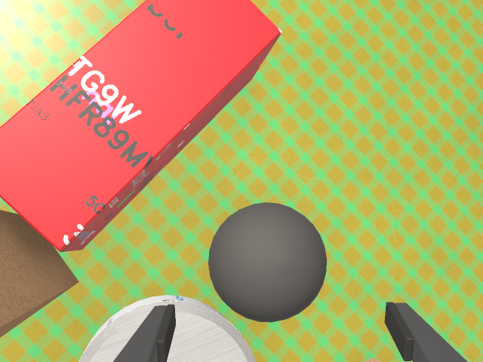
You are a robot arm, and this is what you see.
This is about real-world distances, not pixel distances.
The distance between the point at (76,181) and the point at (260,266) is 8.2 cm.
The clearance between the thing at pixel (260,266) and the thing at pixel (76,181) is 4.1 cm.
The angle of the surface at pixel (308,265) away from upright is 67°.
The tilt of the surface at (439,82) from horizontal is 0°.
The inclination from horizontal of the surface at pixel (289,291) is 24°.
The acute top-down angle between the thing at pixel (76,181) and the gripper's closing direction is 47°.
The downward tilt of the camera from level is 76°.
